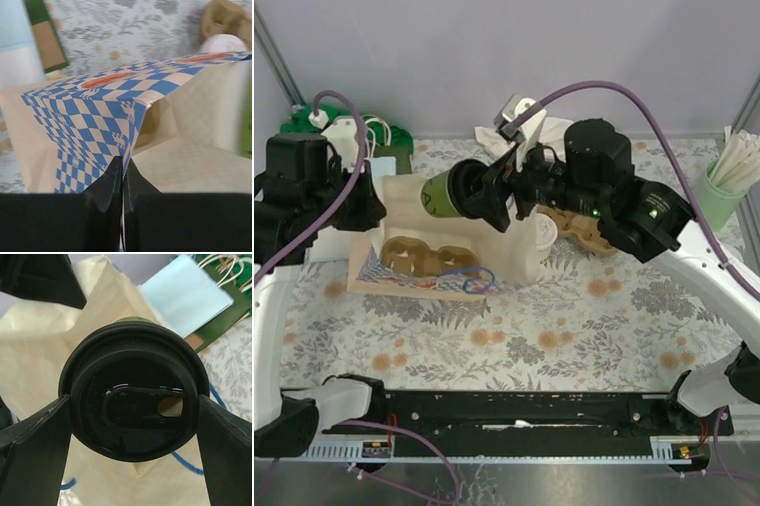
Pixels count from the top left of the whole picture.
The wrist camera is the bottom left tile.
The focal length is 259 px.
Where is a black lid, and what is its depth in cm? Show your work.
Pixel: (136, 393)
Edge pixels: (112, 459), (151, 322)
Apparent size = √((151 - 112)² + (459 - 322)²) = 142 px
True size ≈ 8.2 cm
Distance = focal length · true size / apparent size = 259 · 8.2 / 142 = 15.0 cm
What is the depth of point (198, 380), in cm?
14.6
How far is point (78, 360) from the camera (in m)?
0.141
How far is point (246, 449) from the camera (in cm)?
7.7
